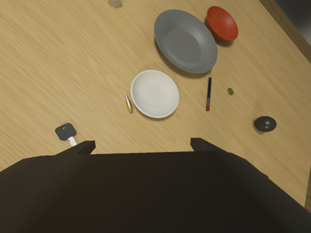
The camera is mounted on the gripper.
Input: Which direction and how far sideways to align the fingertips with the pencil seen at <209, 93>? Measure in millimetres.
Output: right: 146 millimetres
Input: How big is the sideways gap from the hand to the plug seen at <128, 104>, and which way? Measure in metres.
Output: left: 0.035 metres
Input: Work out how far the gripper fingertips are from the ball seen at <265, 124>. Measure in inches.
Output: 13.3 inches
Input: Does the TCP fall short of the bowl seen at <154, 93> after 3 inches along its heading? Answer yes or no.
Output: yes
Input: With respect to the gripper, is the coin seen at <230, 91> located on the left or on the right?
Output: right
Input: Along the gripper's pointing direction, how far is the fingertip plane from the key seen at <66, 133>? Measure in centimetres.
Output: 7.2 centimetres
